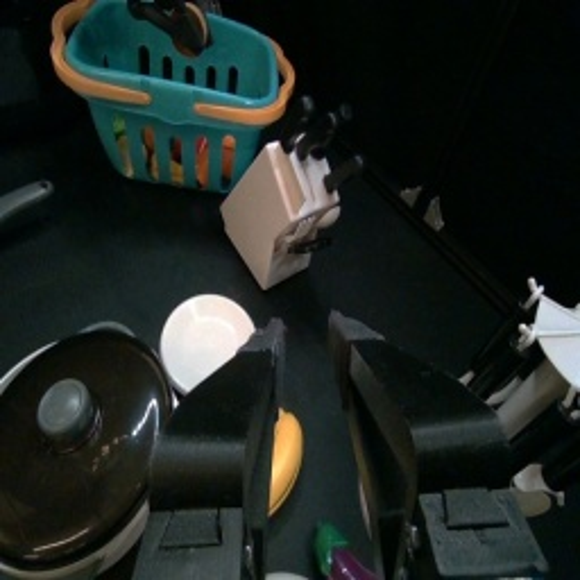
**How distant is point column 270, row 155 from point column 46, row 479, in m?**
0.281 metres

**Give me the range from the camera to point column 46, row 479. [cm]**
19.5 centimetres

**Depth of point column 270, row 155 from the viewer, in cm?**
37.3 centimetres

